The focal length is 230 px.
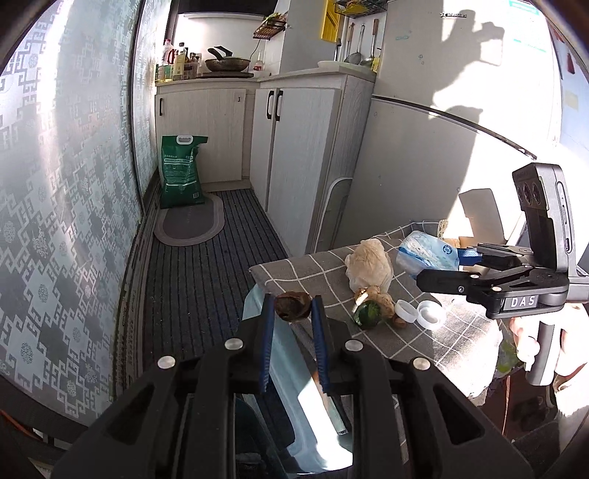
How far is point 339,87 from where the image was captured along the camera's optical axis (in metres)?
0.453

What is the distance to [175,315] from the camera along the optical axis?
2.141 ft

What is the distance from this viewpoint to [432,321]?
21.9cm

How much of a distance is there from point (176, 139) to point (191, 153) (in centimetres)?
13.3

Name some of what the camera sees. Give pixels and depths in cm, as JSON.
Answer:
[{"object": "green bag", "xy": [182, 171], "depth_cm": 110.9}, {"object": "cabinets", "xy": [258, 133], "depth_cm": 109.3}, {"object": "checked tablecloth", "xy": [320, 273], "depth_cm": 25.1}, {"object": "oval mat", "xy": [190, 223], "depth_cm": 107.5}, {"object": "small brown shrivelled scrap", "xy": [293, 312], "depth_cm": 11.7}, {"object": "crumpled cream bag", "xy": [368, 264], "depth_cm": 25.2}]

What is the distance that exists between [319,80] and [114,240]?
756 mm

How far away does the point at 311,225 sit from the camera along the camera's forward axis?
68.2 centimetres

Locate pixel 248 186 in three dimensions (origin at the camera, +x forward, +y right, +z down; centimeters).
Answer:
(146.3, -29.2, -38.2)

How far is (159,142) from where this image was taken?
104.0cm

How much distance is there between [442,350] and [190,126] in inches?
54.78

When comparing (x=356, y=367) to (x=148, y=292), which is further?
(x=148, y=292)

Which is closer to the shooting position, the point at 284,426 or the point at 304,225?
the point at 284,426

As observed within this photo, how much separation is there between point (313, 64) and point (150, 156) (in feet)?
3.784

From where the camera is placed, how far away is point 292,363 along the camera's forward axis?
192mm

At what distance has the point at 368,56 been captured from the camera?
862mm

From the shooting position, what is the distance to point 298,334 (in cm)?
18.0

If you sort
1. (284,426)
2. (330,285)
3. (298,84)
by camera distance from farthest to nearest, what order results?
(298,84)
(284,426)
(330,285)

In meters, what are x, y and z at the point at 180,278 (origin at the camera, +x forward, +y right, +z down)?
(0.787, -0.430, 0.130)
